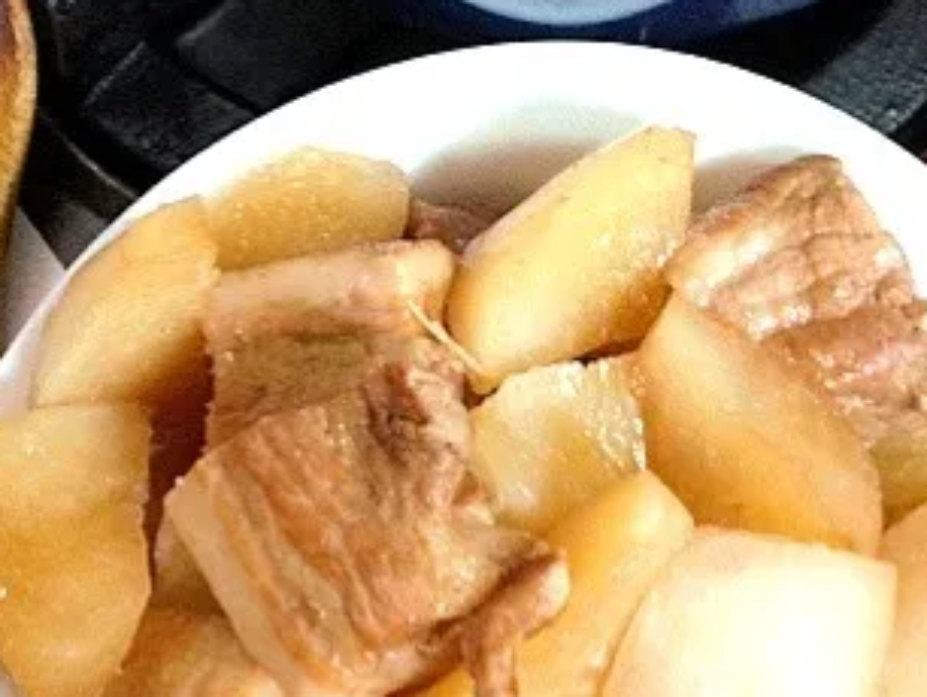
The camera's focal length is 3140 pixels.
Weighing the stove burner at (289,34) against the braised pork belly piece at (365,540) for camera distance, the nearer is the braised pork belly piece.
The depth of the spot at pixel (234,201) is 47.7cm.
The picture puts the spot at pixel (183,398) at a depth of 47.3cm.
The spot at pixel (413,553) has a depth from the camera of 43.9cm.
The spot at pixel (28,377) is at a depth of 46.5cm.
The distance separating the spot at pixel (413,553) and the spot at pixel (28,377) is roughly 6.8cm.
